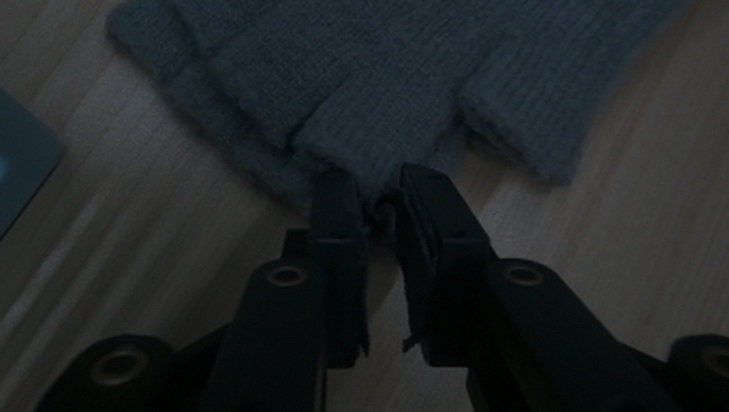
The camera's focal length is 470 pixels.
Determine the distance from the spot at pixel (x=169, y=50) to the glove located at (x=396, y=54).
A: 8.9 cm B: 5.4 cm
B
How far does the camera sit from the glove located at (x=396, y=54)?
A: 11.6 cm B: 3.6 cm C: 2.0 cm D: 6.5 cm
A
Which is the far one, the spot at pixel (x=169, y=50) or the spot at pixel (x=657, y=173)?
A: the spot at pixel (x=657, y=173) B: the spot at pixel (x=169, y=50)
A
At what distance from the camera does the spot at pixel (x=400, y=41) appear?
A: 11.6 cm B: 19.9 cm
A
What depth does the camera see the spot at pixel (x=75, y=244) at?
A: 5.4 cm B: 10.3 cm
B
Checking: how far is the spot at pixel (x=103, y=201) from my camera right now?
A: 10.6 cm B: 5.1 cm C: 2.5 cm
A
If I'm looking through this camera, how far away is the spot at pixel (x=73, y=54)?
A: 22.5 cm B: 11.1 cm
B
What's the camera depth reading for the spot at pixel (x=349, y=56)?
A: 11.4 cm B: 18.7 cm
A
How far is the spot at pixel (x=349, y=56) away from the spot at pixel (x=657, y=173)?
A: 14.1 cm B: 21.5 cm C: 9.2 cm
C
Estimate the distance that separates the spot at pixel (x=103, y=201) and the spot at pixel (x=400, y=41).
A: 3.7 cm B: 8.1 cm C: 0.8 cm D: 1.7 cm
B
